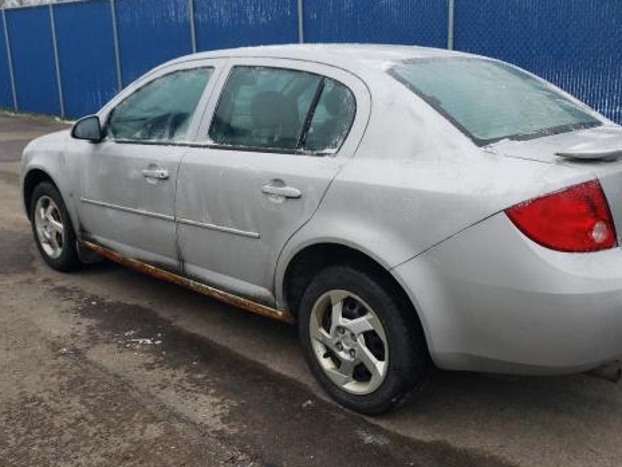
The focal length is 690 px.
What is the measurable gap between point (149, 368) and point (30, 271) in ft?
7.35

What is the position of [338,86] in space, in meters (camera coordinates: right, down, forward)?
(0.13, -0.70, 3.25)

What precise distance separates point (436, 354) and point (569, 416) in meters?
0.81

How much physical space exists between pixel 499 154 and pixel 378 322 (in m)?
0.87

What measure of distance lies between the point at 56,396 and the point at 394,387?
1684 millimetres

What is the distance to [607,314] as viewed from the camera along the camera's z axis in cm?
248

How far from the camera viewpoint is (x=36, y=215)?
551cm

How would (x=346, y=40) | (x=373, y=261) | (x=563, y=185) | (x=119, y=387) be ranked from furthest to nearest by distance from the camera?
(x=346, y=40)
(x=119, y=387)
(x=373, y=261)
(x=563, y=185)

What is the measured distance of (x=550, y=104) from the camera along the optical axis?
350 centimetres

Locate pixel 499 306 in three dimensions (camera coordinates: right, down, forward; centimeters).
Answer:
(71, 28, 257)

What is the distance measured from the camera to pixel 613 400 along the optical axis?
3229mm

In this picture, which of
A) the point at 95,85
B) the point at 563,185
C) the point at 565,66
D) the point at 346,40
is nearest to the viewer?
the point at 563,185

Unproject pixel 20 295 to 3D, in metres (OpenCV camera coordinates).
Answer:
(-2.03, 0.44, 4.95)

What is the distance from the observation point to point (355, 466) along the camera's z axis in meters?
2.80

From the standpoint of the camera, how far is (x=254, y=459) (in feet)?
9.42

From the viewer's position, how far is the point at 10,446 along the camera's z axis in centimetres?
304

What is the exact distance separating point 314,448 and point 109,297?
2433mm

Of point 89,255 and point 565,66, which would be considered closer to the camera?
point 89,255

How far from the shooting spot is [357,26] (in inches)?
371

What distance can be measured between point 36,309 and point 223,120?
77.0 inches

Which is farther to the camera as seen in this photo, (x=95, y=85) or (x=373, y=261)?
(x=95, y=85)

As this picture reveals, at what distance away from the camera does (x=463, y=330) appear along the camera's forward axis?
2702mm

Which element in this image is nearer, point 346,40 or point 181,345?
point 181,345
